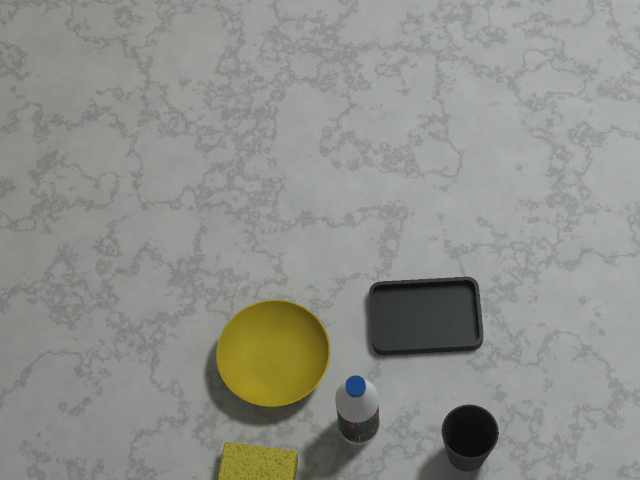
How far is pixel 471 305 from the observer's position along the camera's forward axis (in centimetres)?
214.2

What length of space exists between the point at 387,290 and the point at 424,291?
0.06 metres

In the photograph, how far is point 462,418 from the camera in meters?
1.99

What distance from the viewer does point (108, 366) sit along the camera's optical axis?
6.997 ft

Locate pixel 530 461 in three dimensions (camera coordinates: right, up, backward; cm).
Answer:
(32.9, -34.6, -202.3)

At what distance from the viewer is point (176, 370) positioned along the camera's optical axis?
83.58 inches

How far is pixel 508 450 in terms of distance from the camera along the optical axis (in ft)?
6.67

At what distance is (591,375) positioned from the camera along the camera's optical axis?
6.824ft

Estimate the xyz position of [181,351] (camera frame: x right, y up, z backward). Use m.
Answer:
(-0.229, -0.184, -2.137)

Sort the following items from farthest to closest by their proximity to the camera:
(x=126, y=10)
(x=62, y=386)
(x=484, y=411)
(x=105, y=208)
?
(x=126, y=10), (x=105, y=208), (x=62, y=386), (x=484, y=411)

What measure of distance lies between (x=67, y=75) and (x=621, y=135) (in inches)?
39.79

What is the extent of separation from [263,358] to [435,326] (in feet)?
0.94

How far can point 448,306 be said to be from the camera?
2.14 meters

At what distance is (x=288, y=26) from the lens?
2414 millimetres

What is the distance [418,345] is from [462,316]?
0.10 meters

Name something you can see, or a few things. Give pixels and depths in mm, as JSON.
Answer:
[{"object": "bottle", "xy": [357, 410], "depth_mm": 1921}, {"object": "cup", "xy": [469, 436], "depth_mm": 2042}]

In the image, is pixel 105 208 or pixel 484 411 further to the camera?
pixel 105 208

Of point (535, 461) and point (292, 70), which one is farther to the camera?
point (292, 70)
